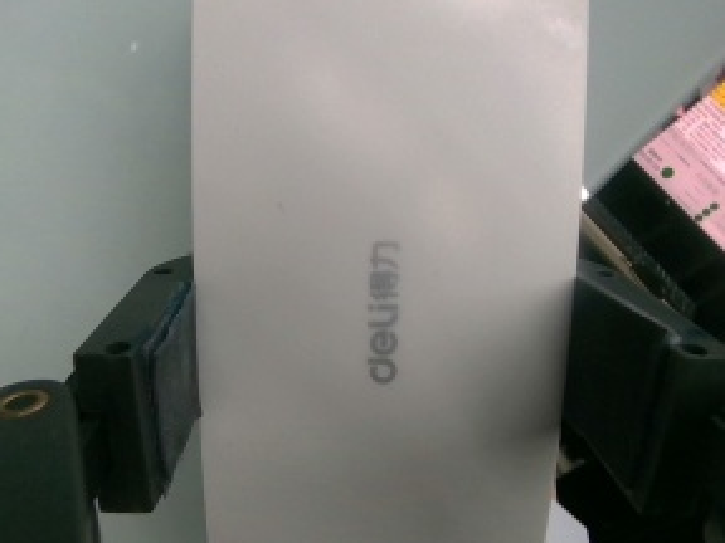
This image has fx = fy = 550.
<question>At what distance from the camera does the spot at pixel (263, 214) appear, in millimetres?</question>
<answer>Maybe 88 millimetres.</answer>
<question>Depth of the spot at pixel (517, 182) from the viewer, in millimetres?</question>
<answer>Looks like 89 millimetres.</answer>
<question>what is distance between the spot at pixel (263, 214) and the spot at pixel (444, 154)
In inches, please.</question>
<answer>It comes to 1.2 inches.</answer>
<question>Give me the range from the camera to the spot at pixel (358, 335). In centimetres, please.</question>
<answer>The depth is 9.1 centimetres.</answer>
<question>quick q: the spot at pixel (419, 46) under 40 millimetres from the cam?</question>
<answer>No.</answer>
